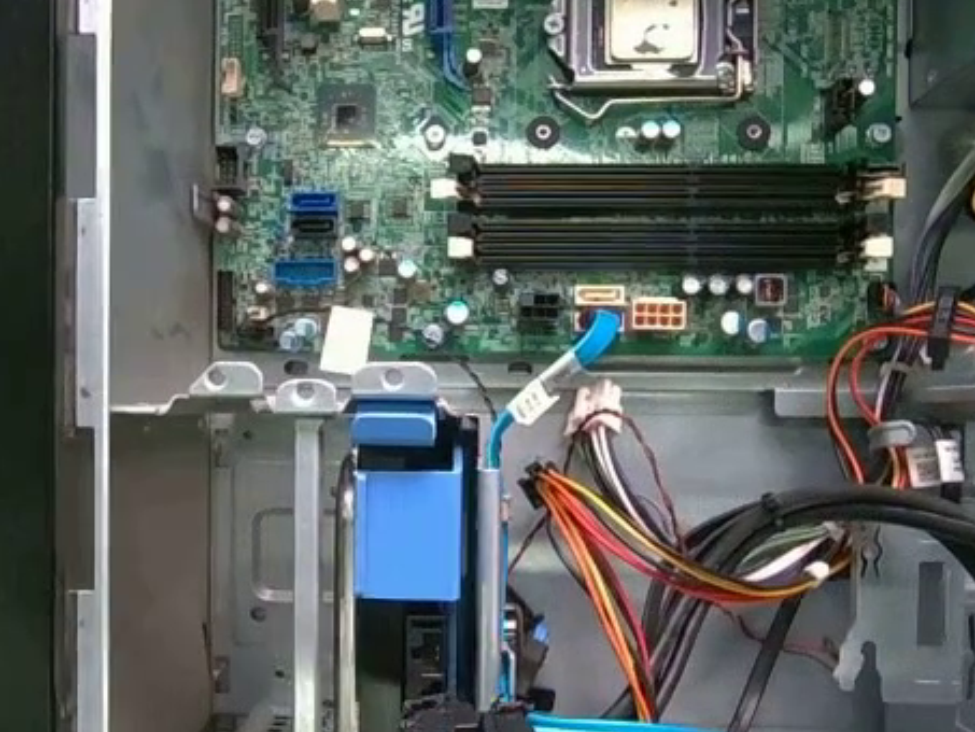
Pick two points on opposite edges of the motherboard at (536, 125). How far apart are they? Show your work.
Actual span ≈ 25.1 cm
Endpoints: (216, 125), (896, 125)
Span in the image = 896 - 216 = 680 px
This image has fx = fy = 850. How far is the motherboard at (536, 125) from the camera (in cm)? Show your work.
Depth = focal length * actual span / span in the image = 850 * 25.1 / 680 = 31.4 cm
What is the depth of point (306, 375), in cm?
32.6
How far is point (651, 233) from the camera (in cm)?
30.8
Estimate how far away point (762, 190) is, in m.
0.305
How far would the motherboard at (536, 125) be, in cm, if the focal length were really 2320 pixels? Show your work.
Depth = focal length * actual span / span in the image = 2320 * 25.1 / 680 = 85.6 cm
